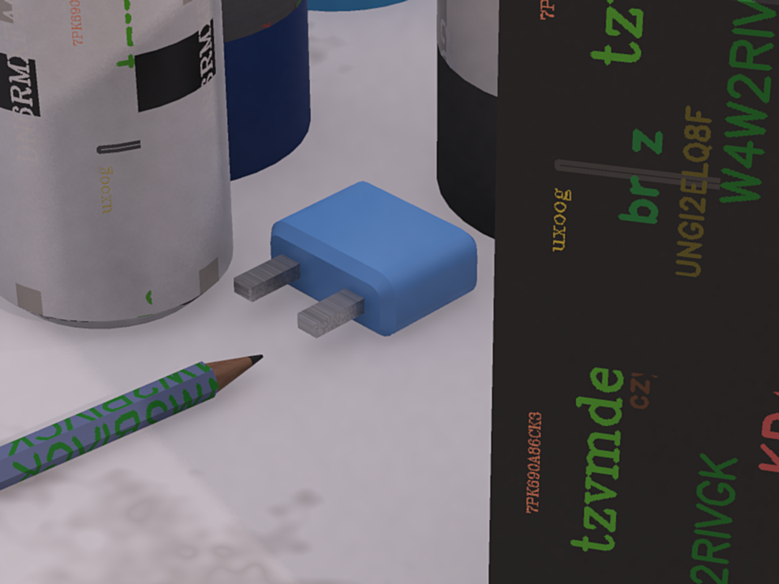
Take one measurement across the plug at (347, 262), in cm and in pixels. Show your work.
Real span ≈ 4.5 cm
Opposite edges: (272, 225), (439, 308)
Apparent span = √((439 - 272)² + (308 - 225)²) = 186 px
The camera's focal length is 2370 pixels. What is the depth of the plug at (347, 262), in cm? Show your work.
Depth = focal length · real span / apparent span = 2370 · 4.5 / 186 = 57.3 cm
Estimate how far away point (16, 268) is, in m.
0.548
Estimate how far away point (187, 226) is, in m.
0.546
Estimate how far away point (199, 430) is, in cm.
52.2
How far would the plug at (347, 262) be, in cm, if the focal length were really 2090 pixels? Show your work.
Depth = focal length · real span / apparent span = 2090 · 4.5 / 186 = 50.6 cm
